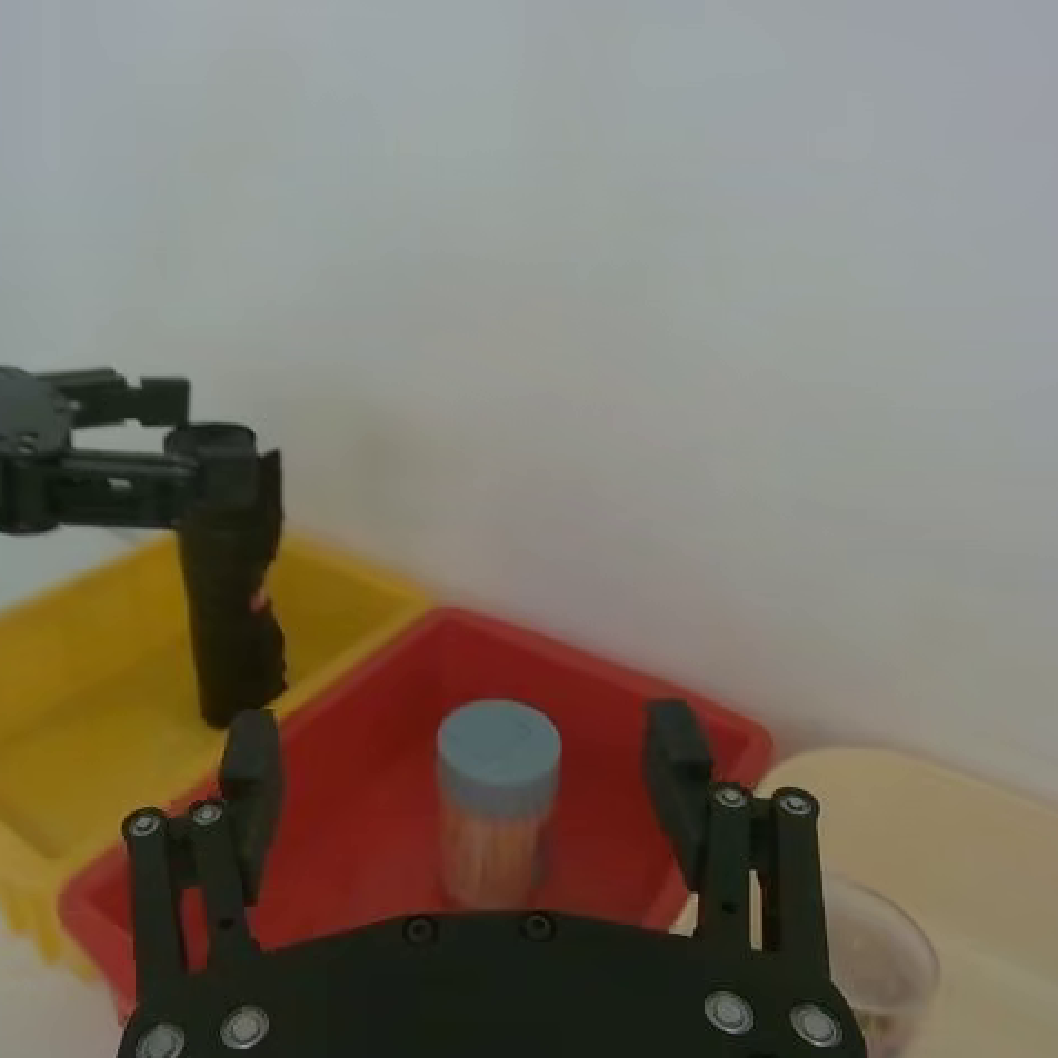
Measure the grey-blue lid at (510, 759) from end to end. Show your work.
True size ≈ 4.6 cm
Edges: (438, 759), (559, 759)
Size in pixels = 559 - 438 = 121 px
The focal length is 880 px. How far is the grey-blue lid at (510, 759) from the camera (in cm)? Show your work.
Depth = focal length × true size / size in pixels = 880 × 4.6 / 121 = 33.5 cm
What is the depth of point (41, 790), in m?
0.428
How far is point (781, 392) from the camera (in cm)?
35.5
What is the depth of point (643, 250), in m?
0.368
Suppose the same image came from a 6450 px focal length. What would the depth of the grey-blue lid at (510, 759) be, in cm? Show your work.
Depth = focal length × true size / size in pixels = 6450 × 4.6 / 121 = 245.2 cm
